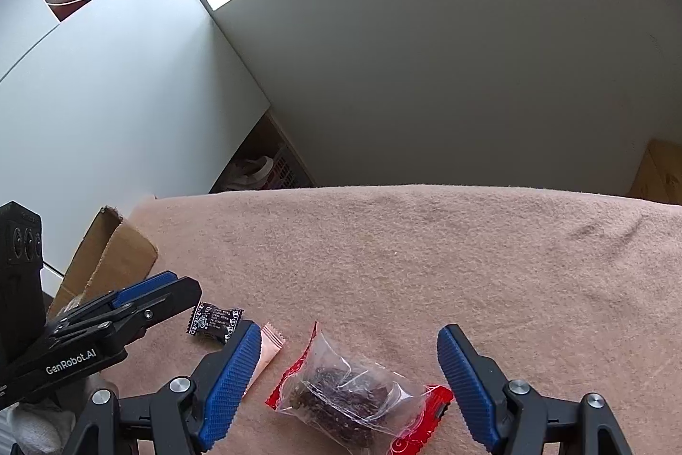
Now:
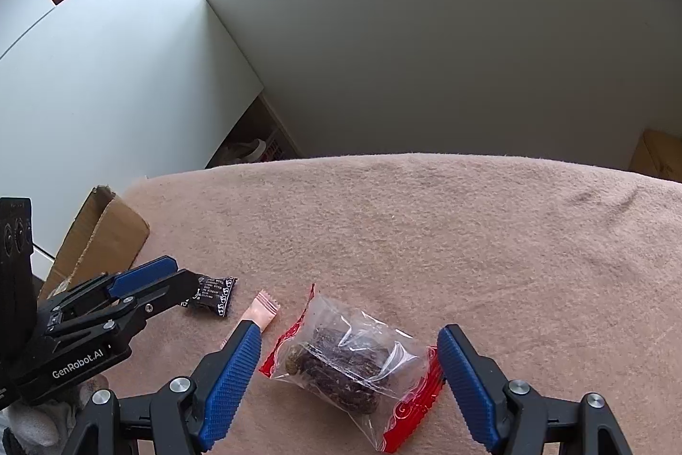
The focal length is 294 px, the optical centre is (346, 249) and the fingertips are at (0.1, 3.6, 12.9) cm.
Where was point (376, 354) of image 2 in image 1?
[374, 394]
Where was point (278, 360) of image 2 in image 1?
[283, 395]
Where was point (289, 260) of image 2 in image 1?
[293, 294]
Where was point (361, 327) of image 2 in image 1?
[360, 368]
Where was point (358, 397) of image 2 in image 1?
[356, 434]
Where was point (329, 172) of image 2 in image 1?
[333, 205]
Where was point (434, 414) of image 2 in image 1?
[430, 447]
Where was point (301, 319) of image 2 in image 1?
[305, 357]
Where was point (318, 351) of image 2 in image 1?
[319, 391]
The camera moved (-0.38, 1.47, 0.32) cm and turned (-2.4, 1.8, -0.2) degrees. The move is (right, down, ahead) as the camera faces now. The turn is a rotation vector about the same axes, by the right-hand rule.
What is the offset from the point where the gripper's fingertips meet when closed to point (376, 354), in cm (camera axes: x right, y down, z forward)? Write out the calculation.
In image 1: (374, 394)
Lens distortion: too large to triangulate
Depth ≈ 11.8 cm
Right of the camera ≈ 1.3 cm
Down from the camera ≈ 4.4 cm
From the fingertips = (right, down, depth) - fingertips = (1.3, 4.4, 11.8) - (0.1, 3.6, 12.9) = (1.2, 0.8, -1.1) cm
Would the fingertips close on that exact spot? yes
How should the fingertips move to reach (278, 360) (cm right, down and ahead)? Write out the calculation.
In image 1: (283, 395)
Lens distortion: too large to triangulate
Depth ≈ 13.7 cm
Right of the camera ≈ -3.4 cm
Down from the camera ≈ 5.6 cm
From the fingertips = (right, down, depth) - fingertips = (-3.4, 5.6, 13.7) - (0.1, 3.6, 12.9) = (-3.5, 2.0, 0.8) cm
Would the fingertips close on that exact spot? no
